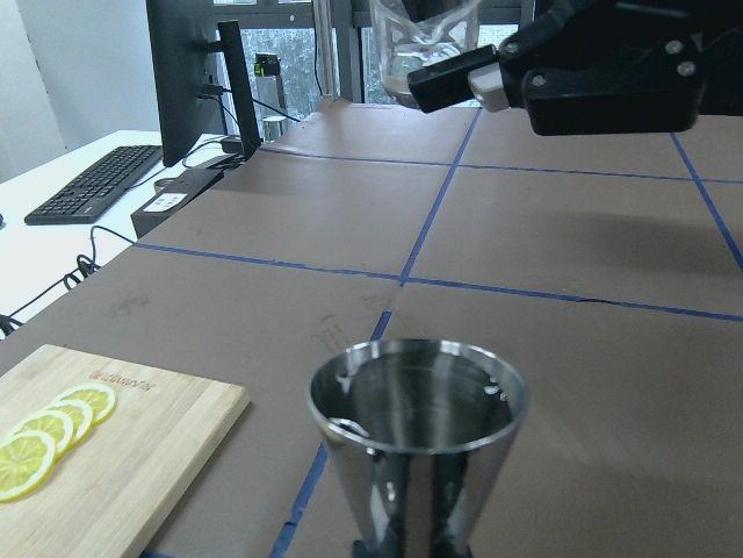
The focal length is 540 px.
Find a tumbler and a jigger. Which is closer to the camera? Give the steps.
Tumbler: at (423, 45), depth ≈ 23.4 cm
Jigger: at (418, 435), depth ≈ 17.7 cm
Depths: 17.7 < 23.4
Closer: jigger
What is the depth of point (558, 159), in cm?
98.4
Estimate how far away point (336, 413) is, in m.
0.157
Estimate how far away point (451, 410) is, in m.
0.175
